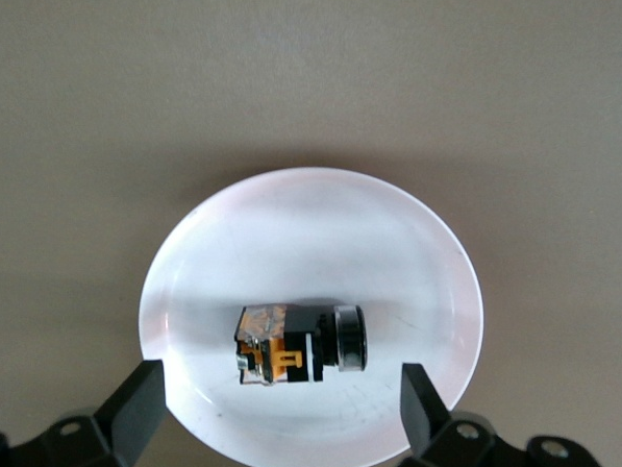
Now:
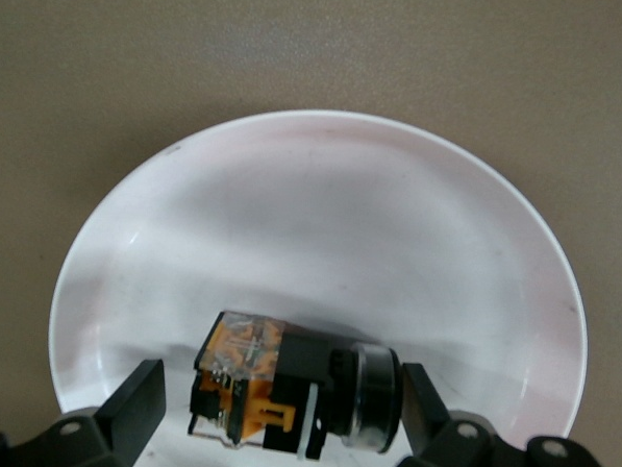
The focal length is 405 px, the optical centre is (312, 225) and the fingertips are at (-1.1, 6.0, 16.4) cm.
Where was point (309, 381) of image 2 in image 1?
[305, 333]
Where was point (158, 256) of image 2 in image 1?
[196, 280]
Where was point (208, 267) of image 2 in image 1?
[229, 279]
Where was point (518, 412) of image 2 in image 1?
[453, 328]
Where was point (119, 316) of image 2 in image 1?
[179, 323]
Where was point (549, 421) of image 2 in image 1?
[472, 331]
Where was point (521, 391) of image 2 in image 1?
[452, 315]
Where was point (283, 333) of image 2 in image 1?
[286, 310]
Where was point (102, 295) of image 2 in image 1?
[166, 313]
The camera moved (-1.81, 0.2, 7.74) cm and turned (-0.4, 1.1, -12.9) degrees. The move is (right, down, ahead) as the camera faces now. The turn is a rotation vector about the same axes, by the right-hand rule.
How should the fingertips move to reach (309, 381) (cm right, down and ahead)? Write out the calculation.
Same point in image 1: (305, 333)
Lens distortion: small
Without the rotation = (305, 333) rotated by (0.4, -1.1, 12.9) degrees = (274, 325)
Disparity in y = 325 - 381 = -56 px
Pixels from centre = 325 - 225 = 100 px
Depth = (focal length * move down - pixels from centre * move ahead) / disparity = (405 * 0.2 - 100 * 7.74) / (-56) = (81 - 774) / (-56) = -693 / (-56) = 12.4 cm
Right of the camera = (x - centre x) * depth / focal length = (309 - 312) * 12.4 / 405 = -0.1 cm
Down from the camera = (y - centre y) * depth / focal length = (381 - 225) * 12.4 / 405 = 4.8 cm
Offset = (right, down, depth) - fingertips = (-0.1, 4.8, 12.4) - (-1.1, 6.0, 16.4) = (1.0, -1.2, -4.0) cm
Would the fingertips close on that exact spot? maybe
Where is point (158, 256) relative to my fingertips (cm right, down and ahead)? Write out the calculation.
Same point in image 1: (196, 280)
Lens distortion: small
Without the rotation = (196, 280) rotated by (0.4, -1.1, 12.9) degrees = (179, 249)
Disparity in x = 179 - 158 = 21 px
Pixels from centre = 179 - 312 = -133 px
Depth = (focal length * move right - pixels from centre * move ahead) / disparity = (405 * (-1.81) - (-133) * 7.74) / 21 = (-733.05 - (-1029.42)) / 21 = 296.37 / 21 = 14.1 cm
Right of the camera = (x - centre x) * depth / focal length = (158 - 312) * 14.1 / 405 = -5.4 cm
Down from the camera = (y - centre y) * depth / focal length = (256 - 225) * 14.1 / 405 = 1.1 cm
Offset = (right, down, depth) - fingertips = (-5.4, 1.1, 14.1) - (-1.1, 6.0, 16.4) = (-4.3, -4.9, -2.3) cm
Would the fingertips close on that exact spot? no
